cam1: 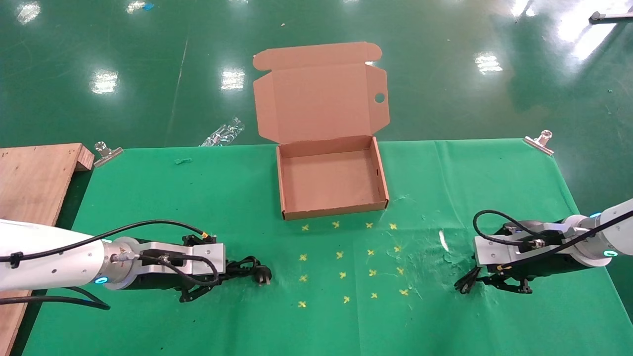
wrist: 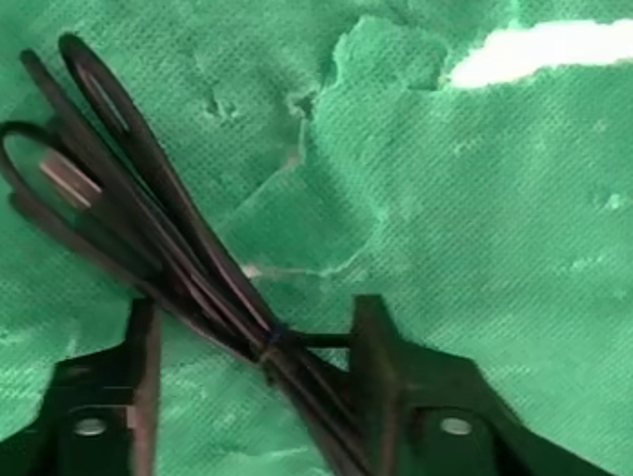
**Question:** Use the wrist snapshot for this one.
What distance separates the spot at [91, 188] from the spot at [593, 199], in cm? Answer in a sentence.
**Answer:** The Euclidean distance from the spot at [91, 188] to the spot at [593, 199] measures 9.9 centimetres.

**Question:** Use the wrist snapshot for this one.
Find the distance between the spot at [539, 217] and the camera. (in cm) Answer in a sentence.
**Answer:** The spot at [539, 217] appears at a camera distance of 16.6 centimetres.

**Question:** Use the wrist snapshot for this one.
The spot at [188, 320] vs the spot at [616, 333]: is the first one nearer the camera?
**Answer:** Yes.

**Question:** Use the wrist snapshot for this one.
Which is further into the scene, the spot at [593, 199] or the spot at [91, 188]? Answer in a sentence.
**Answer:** Of the spot at [593, 199] and the spot at [91, 188], the one with the larger depth is the spot at [593, 199].

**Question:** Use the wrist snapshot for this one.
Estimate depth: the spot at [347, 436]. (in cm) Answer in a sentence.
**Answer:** Measured from the camera, the spot at [347, 436] is 15.9 centimetres away.

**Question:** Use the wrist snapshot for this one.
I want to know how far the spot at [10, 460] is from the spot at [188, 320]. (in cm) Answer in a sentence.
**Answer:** The Euclidean distance from the spot at [10, 460] to the spot at [188, 320] measures 4.9 centimetres.

